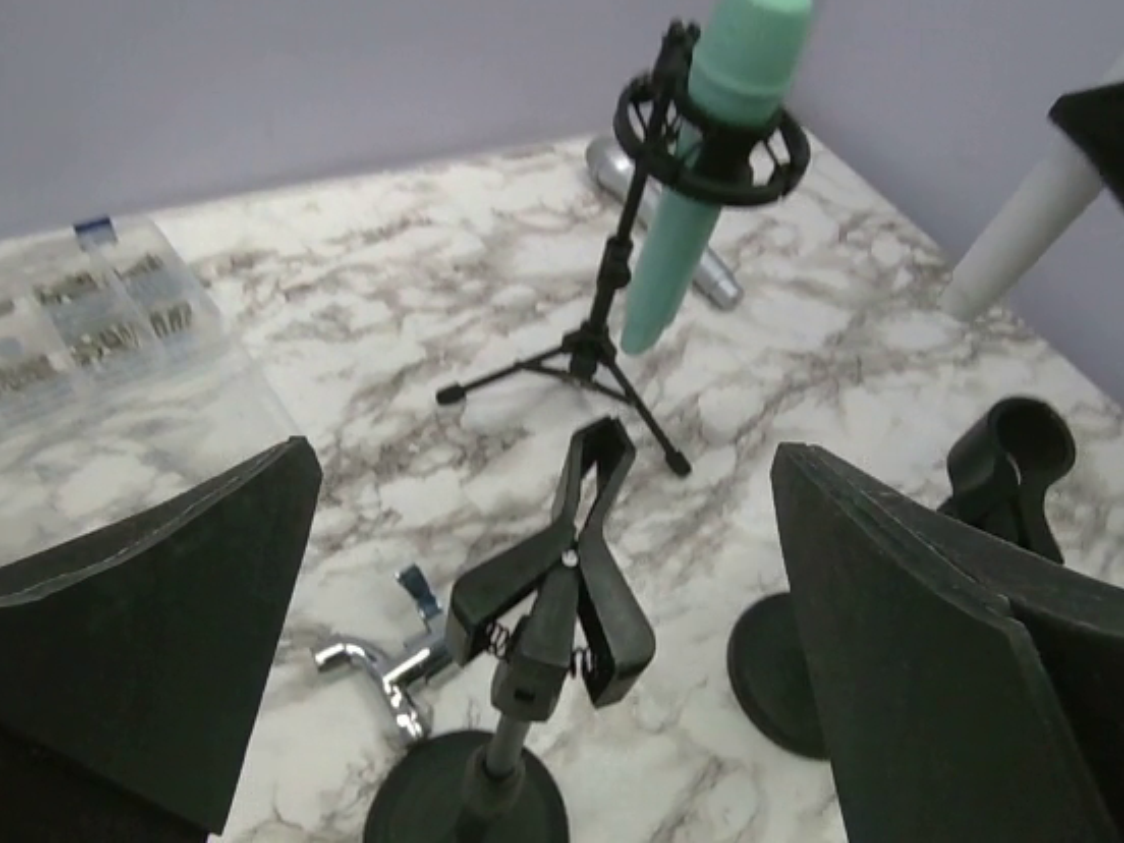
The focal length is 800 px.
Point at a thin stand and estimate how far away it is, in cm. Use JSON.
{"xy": [571, 567], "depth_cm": 20.6}
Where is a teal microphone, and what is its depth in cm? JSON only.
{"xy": [752, 39], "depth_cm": 32.6}
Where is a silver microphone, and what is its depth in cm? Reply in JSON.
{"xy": [611, 170], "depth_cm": 80.7}
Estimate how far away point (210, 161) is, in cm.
68.7
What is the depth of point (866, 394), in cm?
71.9
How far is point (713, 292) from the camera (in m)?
0.748
